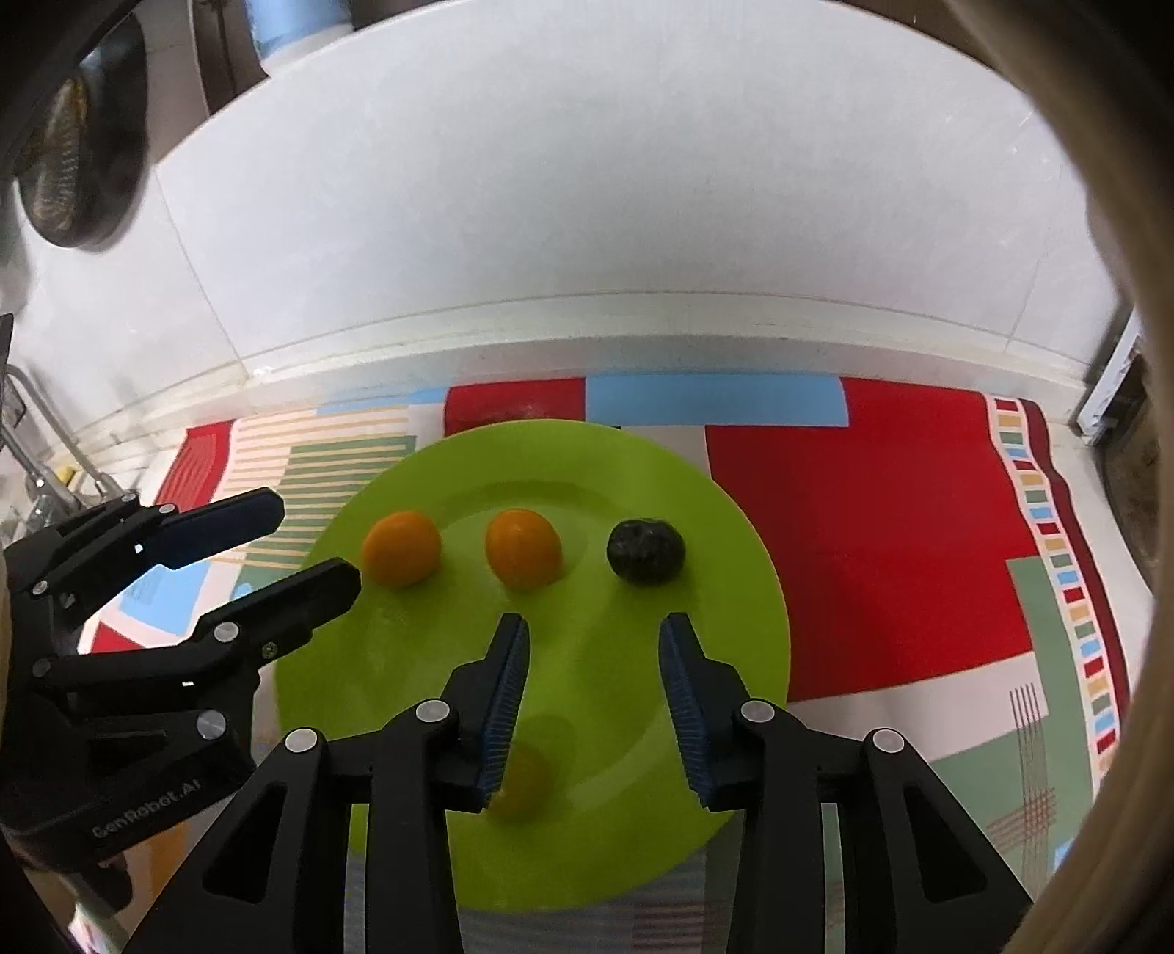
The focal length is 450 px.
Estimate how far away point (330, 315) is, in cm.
24.1
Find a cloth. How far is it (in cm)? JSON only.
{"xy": [881, 529], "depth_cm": 19.3}
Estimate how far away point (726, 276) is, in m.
0.219
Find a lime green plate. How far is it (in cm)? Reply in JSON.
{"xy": [412, 683], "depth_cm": 16.7}
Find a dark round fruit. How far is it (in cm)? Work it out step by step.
Pixel: (646, 551)
Edge pixels: (605, 552), (686, 552)
Span in pixels = 686 - 605 = 81 px
Physical span ~ 3.2 cm
Depth = focal length * physical span / span in pixels = 450 * 3.2 / 81 = 17.8 cm
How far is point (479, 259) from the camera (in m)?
0.217
